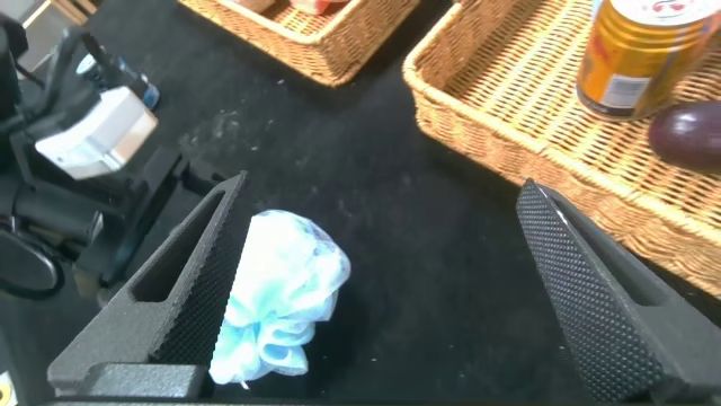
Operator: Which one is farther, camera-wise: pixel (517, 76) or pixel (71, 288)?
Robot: pixel (71, 288)
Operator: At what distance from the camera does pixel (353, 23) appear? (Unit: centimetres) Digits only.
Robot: 36.2
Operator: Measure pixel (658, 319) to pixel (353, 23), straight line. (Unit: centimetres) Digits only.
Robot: 36.0
